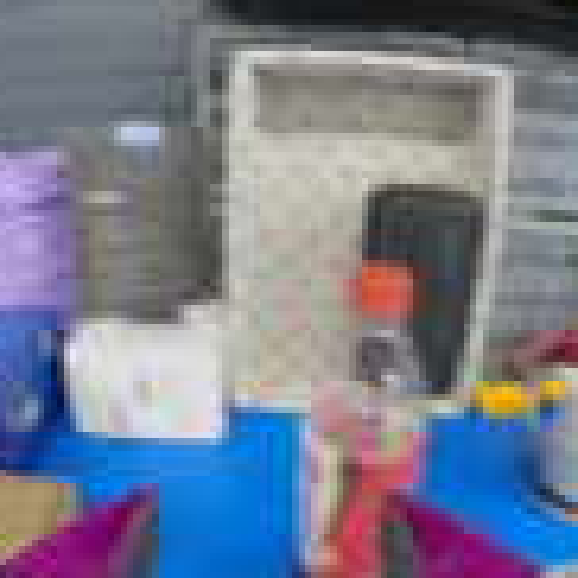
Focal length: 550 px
The point at <244, 136> appears at a camera distance of 19.1 inches.
The distance from the camera to the point at <244, 92> is 18.0 inches.
Between the point at <111, 219> and the point at <333, 15>, the lens is nearest to the point at <111, 219>.
The point at <536, 111> and the point at <244, 92> sit about 12.6 inches from each other.
